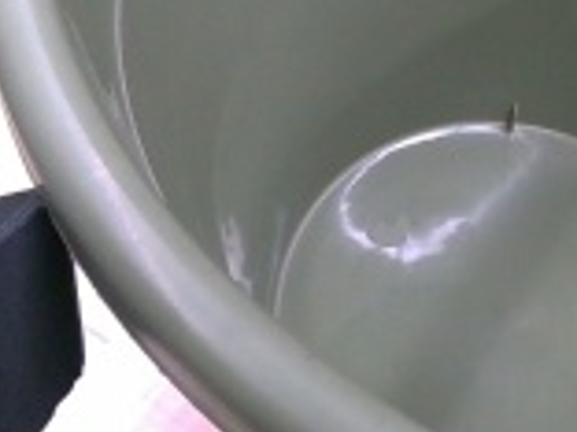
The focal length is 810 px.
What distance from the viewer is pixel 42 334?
83mm

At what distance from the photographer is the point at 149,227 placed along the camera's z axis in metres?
0.078

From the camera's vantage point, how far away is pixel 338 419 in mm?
68

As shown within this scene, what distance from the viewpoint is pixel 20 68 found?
3.44 inches

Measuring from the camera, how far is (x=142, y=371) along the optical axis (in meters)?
0.277

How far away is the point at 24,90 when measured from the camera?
3.40 inches

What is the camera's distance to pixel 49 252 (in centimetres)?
8.4

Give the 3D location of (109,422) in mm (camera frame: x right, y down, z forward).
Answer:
(-56, 65, 269)

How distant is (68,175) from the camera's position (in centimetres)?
8.2

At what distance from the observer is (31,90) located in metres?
0.086
